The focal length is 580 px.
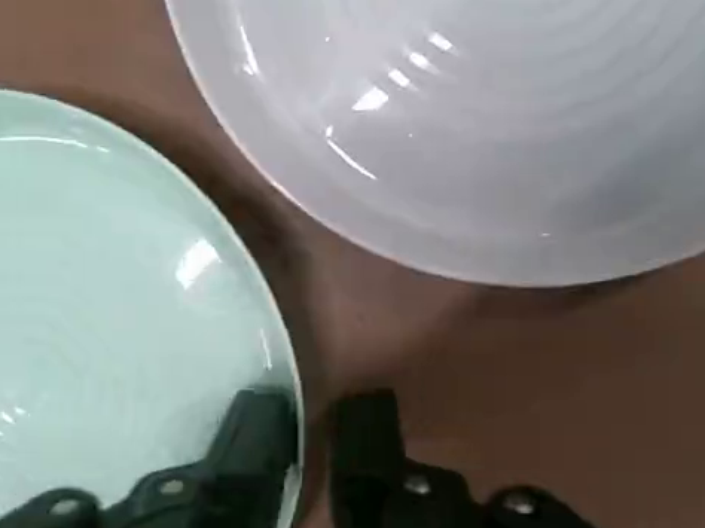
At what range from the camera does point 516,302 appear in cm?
16.3

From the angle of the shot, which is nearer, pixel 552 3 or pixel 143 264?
pixel 552 3

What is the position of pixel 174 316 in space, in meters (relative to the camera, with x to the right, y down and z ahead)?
(-0.054, 0.016, 0.175)

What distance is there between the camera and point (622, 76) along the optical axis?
14.8 centimetres

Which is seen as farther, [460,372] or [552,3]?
[460,372]

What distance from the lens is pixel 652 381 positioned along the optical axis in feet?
0.529

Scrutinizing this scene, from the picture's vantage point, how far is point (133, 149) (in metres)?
0.159

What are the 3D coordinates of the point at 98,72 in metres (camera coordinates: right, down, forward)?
(-0.076, -0.058, 0.169)

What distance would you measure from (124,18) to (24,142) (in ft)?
0.159

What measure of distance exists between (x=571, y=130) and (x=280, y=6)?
0.286 ft

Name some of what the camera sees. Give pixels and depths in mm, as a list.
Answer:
- mint green plate (67, 323): 182 mm

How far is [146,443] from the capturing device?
18.3 centimetres

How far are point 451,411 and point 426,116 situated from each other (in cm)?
8.6

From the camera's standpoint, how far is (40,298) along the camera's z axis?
18.2 cm

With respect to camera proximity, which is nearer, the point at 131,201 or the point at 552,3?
the point at 552,3

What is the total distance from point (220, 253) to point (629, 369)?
121 mm

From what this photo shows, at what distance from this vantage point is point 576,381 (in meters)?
0.164

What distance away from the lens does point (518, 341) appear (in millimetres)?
165
